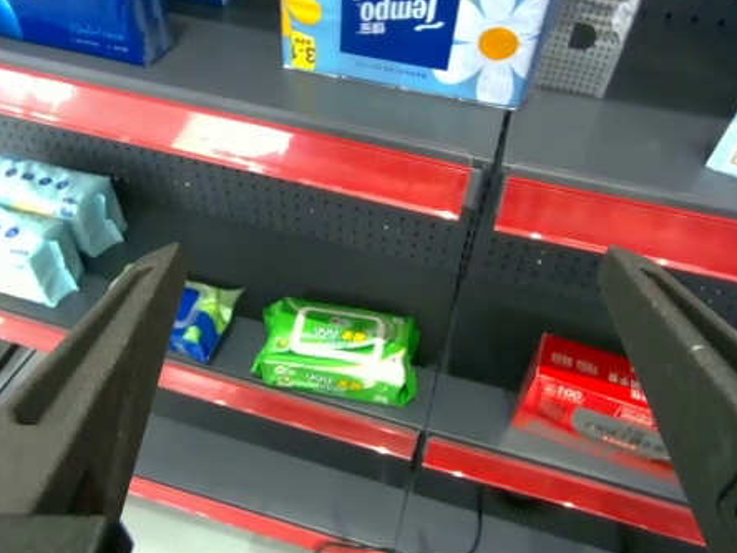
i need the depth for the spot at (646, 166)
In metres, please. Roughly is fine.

0.39 m

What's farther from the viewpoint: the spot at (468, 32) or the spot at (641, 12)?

the spot at (641, 12)

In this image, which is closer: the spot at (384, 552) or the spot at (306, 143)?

the spot at (306, 143)

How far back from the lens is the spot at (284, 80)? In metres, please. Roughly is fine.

0.43 m

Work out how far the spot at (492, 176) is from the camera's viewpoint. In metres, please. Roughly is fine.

0.40 m

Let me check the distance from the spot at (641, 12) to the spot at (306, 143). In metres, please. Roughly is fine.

0.38 m

